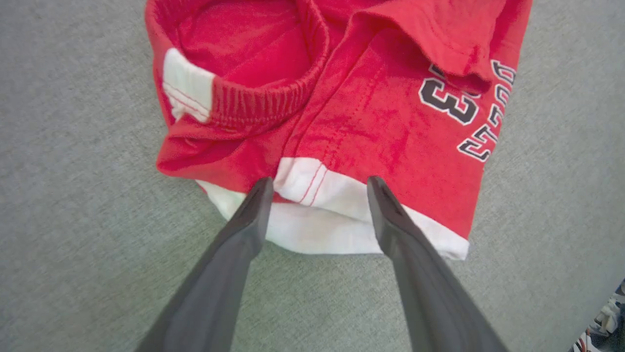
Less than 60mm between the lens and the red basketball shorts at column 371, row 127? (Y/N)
N.
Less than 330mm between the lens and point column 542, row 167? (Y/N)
Y.
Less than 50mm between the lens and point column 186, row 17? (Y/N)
N.
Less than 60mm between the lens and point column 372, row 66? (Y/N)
N.
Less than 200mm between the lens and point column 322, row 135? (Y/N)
Y.
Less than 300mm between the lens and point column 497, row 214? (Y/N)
Y.
